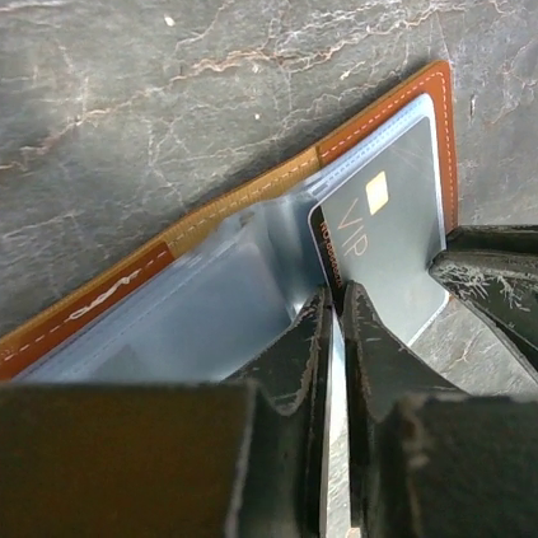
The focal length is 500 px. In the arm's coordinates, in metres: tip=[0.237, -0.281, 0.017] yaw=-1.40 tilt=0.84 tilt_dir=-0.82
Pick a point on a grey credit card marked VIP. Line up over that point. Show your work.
Grey credit card marked VIP: pixel (378, 232)
Where the gripper would land: (315, 287)
Offset right in the image ~ 0.016 m
Offset up in the image ~ 0.017 m
Image right, in the arm's axes = (cos(yaw), sin(yaw)) = (cos(-1.40), sin(-1.40)) = (0.170, -0.985)
Image up, in the arm's axes = (-sin(yaw), cos(yaw)) = (0.985, 0.170)
Move = offset right * image right + offset up * image up = 0.016 * (0.170, -0.985) + 0.017 * (0.985, 0.170) = (0.019, -0.013) m
Target = tip + move = (0.237, -0.281) + (0.019, -0.013) = (0.256, -0.294) m
Distance to move = sqrt(0.019**2 + (-0.013)**2) = 0.023 m
Lined up before the move (within 0.02 m)? 0.023 >= 0.02, so no
